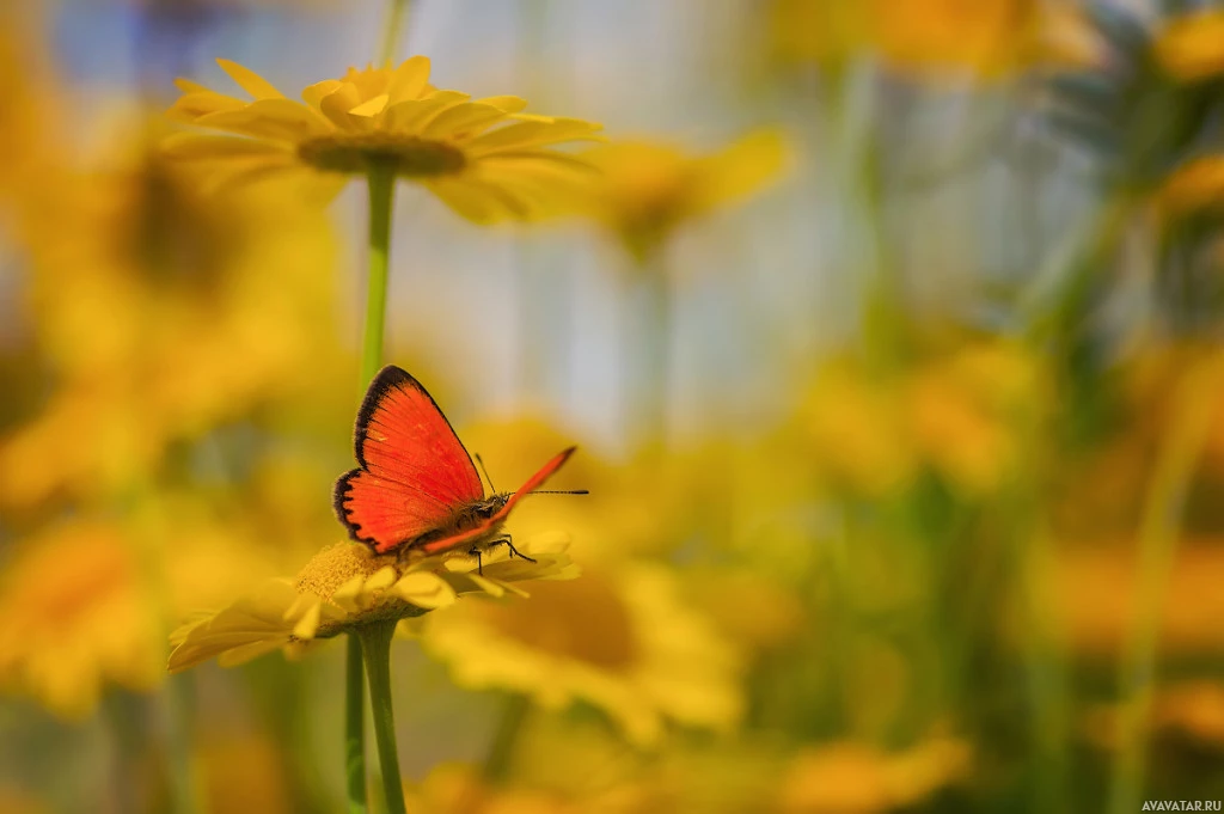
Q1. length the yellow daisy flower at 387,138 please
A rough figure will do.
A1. 42 millimeters

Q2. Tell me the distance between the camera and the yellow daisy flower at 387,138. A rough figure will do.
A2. 164 millimeters

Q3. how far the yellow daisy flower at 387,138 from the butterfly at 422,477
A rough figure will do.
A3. 35 millimeters

